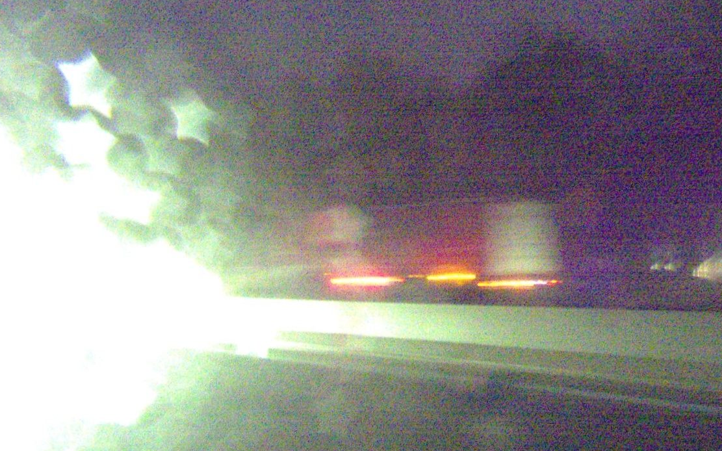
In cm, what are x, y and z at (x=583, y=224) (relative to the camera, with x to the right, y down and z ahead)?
(839, -4, 2408)

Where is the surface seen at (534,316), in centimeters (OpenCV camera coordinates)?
(257, 130, 939)

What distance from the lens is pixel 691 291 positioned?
8239 millimetres

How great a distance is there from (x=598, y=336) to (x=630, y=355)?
510mm

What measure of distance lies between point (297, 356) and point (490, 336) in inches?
135

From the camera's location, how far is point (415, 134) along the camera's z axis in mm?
53116

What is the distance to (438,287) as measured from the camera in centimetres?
1111

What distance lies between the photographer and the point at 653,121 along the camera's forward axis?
48.9 metres

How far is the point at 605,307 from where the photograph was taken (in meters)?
8.71

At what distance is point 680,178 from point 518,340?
4057 cm

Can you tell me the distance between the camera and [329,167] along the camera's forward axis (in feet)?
238

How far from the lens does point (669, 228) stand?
115ft

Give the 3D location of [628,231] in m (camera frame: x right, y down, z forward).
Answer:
(15.34, 0.36, 36.54)

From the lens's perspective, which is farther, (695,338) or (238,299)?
(238,299)

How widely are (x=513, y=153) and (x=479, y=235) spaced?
24.5 m

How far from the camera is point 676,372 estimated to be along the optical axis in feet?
25.4

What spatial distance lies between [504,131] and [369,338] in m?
39.5

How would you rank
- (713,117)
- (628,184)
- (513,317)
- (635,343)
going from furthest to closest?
(628,184) → (713,117) → (513,317) → (635,343)

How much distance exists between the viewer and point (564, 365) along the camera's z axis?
8.81 meters

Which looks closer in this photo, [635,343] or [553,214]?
[635,343]

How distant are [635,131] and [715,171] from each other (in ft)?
47.0

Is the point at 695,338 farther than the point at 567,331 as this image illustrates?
No

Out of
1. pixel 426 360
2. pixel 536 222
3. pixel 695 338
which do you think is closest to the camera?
pixel 695 338
